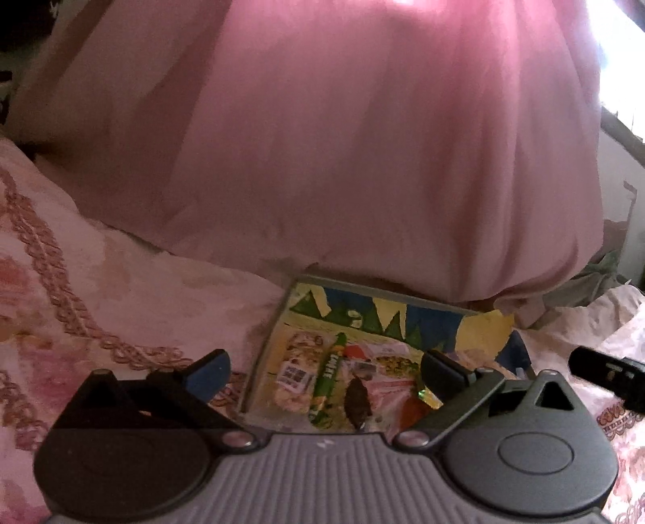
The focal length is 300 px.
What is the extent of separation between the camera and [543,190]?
0.404 meters

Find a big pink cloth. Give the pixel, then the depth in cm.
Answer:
(363, 141), 50.8 cm

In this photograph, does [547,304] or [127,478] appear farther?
[547,304]

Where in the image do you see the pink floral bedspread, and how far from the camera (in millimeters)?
(81, 282), 307 millimeters

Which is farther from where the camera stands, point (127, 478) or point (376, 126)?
point (376, 126)

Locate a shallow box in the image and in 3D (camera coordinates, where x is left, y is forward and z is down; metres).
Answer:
(278, 318), at (0.060, 0.364, 0.046)

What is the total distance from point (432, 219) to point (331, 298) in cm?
23.5

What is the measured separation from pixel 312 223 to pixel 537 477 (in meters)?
0.548

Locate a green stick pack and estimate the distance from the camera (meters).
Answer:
[329, 382], 0.295 meters

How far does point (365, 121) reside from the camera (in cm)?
49.5

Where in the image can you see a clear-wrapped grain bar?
[296,375]

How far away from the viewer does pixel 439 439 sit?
0.060m

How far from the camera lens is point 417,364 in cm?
36.2

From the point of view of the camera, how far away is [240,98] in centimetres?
45.2

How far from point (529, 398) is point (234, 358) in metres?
0.287

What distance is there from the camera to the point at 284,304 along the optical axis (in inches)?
15.19

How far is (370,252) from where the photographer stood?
53.6 centimetres

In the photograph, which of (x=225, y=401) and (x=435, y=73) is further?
(x=435, y=73)

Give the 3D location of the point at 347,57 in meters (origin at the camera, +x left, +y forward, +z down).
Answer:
(-0.036, 0.434, -0.407)

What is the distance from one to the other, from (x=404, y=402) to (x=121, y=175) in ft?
2.414

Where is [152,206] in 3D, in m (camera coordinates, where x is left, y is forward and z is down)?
(0.383, 0.563, -0.162)

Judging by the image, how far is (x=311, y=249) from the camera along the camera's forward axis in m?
0.549
